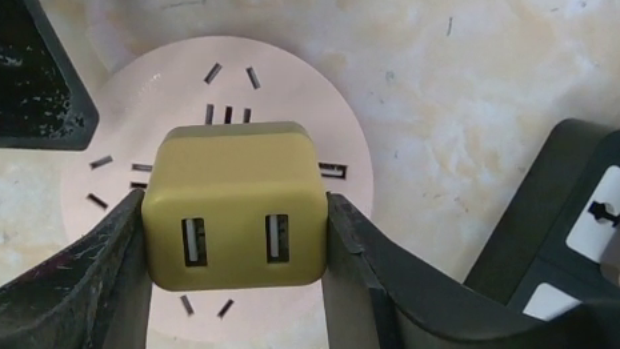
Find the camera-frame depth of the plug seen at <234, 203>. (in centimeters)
12 cm.
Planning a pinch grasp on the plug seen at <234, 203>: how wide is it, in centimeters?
4 cm.
